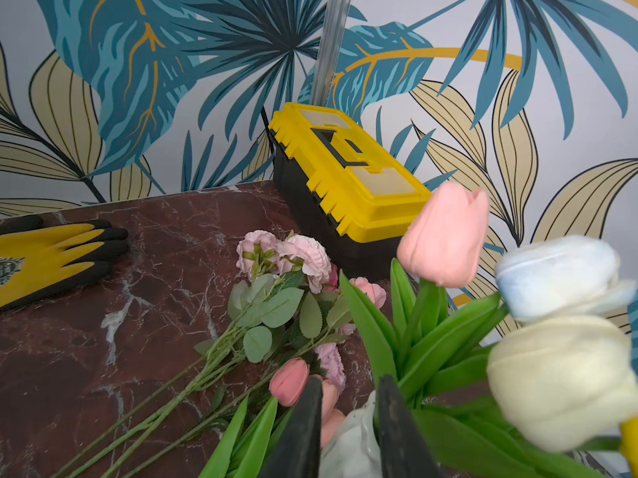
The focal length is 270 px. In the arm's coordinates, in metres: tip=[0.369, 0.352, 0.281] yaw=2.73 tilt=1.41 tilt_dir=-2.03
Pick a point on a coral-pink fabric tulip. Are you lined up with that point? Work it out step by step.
Coral-pink fabric tulip: at (444, 238)
Where the gripper would land if lowered vertically: below the picture
Error right in the picture ≈ 0.026 m
Error up in the picture ≈ 0.042 m
Picture right, in the arm's axes = (cos(yaw), sin(yaw)) = (cos(2.73), sin(2.73)) = (-0.916, 0.400)
Picture up, in the arm's axes = (-sin(yaw), cos(yaw)) = (-0.400, -0.916)
Move = error right × picture right + error up × picture up = 0.026 × (-0.916, 0.400) + 0.042 × (-0.400, -0.916) = (-0.041, -0.028) m
Target = tip + move = (0.369, 0.352) + (-0.041, -0.028) = (0.328, 0.324) m
Length of the move = √((-0.041)² + (-0.028)²) = 0.050 m
Lined up (within 0.02 m)? 0.050 ≥ 0.02, so no
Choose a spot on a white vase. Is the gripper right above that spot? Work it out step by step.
White vase: at (351, 452)
Where the gripper would land if lowered vertically: below the picture
Error right in the picture ≈ 0.038 m
Error up in the picture ≈ 0.019 m
Picture right, in the arm's axes = (cos(yaw), sin(yaw)) = (cos(2.73), sin(2.73)) = (-0.916, 0.400)
Picture up, in the arm's axes = (-sin(yaw), cos(yaw)) = (-0.400, -0.916)
Move = error right × picture right + error up × picture up = 0.038 × (-0.916, 0.400) + 0.019 × (-0.400, -0.916) = (-0.042, -0.002) m
Target = tip + move = (0.369, 0.352) + (-0.042, -0.002) = (0.327, 0.350) m
Length of the move = √((-0.042)² + (-0.002)²) = 0.042 m
Lined up (within 0.02 m)? 0.042 ≥ 0.02, so no
